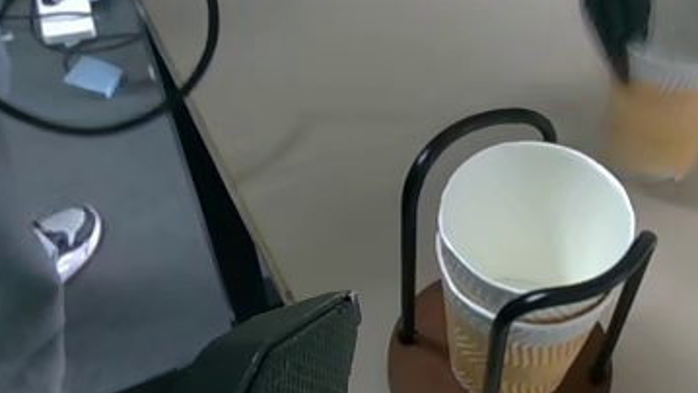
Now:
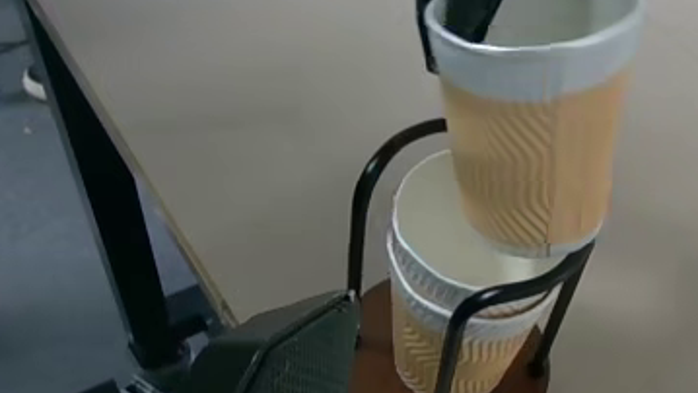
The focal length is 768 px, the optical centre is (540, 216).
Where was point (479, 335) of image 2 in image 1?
[527, 340]
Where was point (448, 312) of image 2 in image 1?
[492, 314]
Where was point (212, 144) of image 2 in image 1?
[288, 132]
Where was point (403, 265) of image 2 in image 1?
[449, 265]
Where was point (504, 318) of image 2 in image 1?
[554, 323]
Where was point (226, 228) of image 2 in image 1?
[295, 216]
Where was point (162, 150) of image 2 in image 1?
[239, 137]
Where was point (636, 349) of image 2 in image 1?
out of view
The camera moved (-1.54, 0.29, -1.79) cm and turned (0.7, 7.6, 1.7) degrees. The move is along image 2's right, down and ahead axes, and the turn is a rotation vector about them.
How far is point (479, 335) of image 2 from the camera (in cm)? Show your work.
Same point in image 1: (527, 340)
Lens distortion: small
Corrected for the turn = (527, 340) rotated by (-0.7, -7.6, -1.7) degrees = (428, 353)
Disparity in x = 428 - 479 = -51 px
Pixels from centre = 428 - 540 = -112 px
Depth = (focal length * move right - pixels from centre * move ahead) / disparity = (768 * (-1.54) - (-112) * (-1.79)) / (-51) = (-1182.72 - 200.48) / (-51) = -1383.2 / (-51) = 27.1 cm
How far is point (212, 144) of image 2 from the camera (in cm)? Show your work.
Same point in image 1: (288, 132)
Lens distortion: small
Corrected for the turn = (288, 132) rotated by (-0.7, -7.6, -1.7) degrees = (167, 147)
Disparity in x = 167 - 212 = -45 px
Pixels from centre = 167 - 540 = -373 px
Depth = (focal length * move right - pixels from centre * move ahead) / disparity = (768 * (-1.54) - (-373) * (-1.79)) / (-45) = (-1182.72 - 667.67) / (-45) = -1850.39 / (-45) = 41.1 cm
